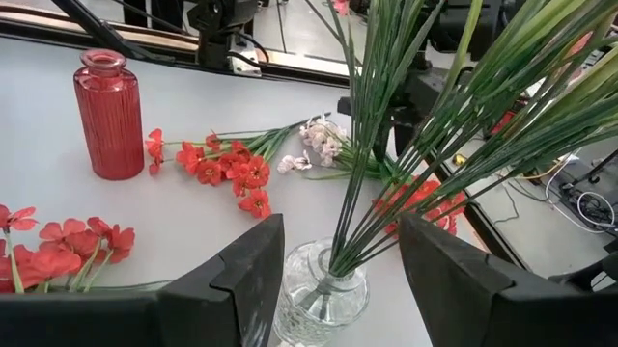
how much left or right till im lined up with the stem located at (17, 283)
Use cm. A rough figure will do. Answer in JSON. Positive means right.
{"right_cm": -21}
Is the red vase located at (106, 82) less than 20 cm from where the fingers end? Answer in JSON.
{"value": false}
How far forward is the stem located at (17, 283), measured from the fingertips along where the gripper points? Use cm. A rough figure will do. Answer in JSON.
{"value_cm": 7}
